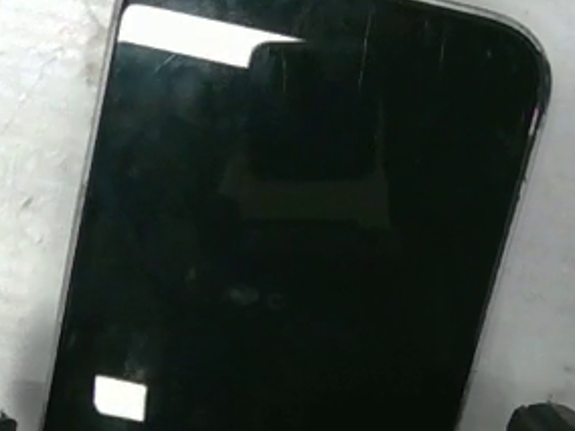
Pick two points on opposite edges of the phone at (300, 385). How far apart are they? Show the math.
Real size ≈ 7.0 cm
Opposite edges: (61, 331), (455, 421)
Size in pixels = √((455 − 61)² + (421 − 331)²) = 404 px
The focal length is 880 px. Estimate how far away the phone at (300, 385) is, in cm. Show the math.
Distance = focal length × real size / size in pixels = 880 × 7.0 / 404 = 15.2 cm
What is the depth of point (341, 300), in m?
0.149
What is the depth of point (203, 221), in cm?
14.6
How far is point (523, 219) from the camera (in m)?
0.151
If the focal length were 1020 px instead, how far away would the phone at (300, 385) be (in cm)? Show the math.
Distance = focal length × real size / size in pixels = 1020 × 7.0 / 404 = 17.7 cm
